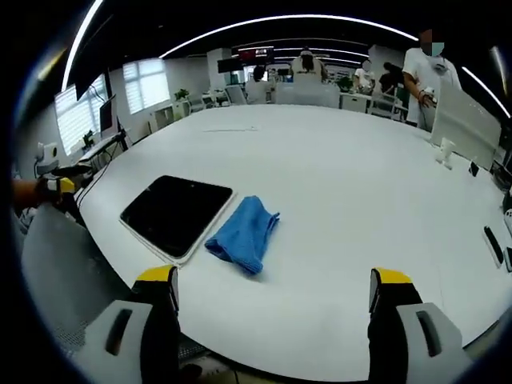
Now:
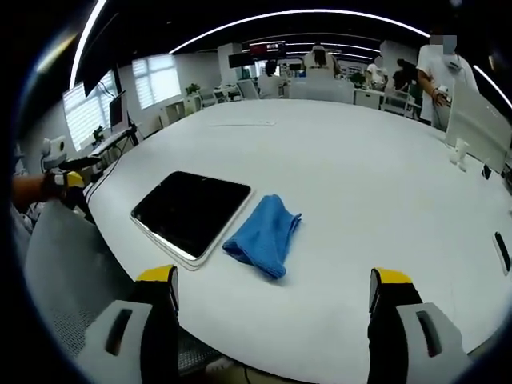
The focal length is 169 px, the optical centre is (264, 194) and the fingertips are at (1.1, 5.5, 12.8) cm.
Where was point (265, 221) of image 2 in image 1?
[244, 221]
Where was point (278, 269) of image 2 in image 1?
[255, 264]
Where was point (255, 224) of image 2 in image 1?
[235, 224]
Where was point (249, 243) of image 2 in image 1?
[229, 241]
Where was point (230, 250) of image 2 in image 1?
[212, 248]
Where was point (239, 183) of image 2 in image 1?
[222, 186]
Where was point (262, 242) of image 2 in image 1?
[241, 240]
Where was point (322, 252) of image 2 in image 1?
[300, 250]
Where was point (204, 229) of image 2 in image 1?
[188, 229]
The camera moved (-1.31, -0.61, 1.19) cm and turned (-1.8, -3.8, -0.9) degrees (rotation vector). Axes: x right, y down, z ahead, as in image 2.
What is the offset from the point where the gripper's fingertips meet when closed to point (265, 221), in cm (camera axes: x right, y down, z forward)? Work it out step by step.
Same point in image 1: (244, 221)
Lens distortion: small
With the camera's turn undone = (244, 221) rotated by (1.8, 3.8, 0.9) degrees = (255, 215)
Shift in x = 255 - 265 = -10 px
Pixels from centre = 255 - 264 = -9 px
Depth = (focal length × move right - pixels from centre × move ahead) / shift = (169 × (-1.31) - (-9) × 1.19) / (-10) = (-221.39 - (-10.71)) / (-10) = -210.68 / (-10) = 21.1 cm
Right of the camera = (x - centre x) × depth / focal length = (265 - 264) × 21.1 / 169 = 0.1 cm
Down from the camera = (y - centre y) × depth / focal length = (221 - 194) × 21.1 / 169 = 3.4 cm
From the fingertips = (right, down, depth) - fingertips = (0.1, 3.4, 21.1) - (1.1, 5.5, 12.8) = (-1.0, -2.1, 8.3) cm
Would the fingertips close on that exact spot? no
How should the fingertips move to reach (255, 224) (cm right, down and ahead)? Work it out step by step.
Same point in image 1: (235, 224)
Lens distortion: small
With the camera's turn undone = (235, 224) rotated by (1.8, 3.8, 0.9) degrees = (246, 218)
Shift in x = 246 - 255 = -9 px, too small to triangulate
Depth by eye ≈ 21.0 cm
Right of the camera = (x - centre x) × depth / focal length = (255 - 264) × 21.0 / 169 = -1.1 cm
Down from the camera = (y - centre y) × depth / focal length = (224 - 194) × 21.0 / 169 = 3.7 cm
From the fingertips = (right, down, depth) - fingertips = (-1.1, 3.7, 21.0) - (1.1, 5.5, 12.8) = (-2.2, -1.8, 8.2) cm
Would the fingertips close on that exact spot? no
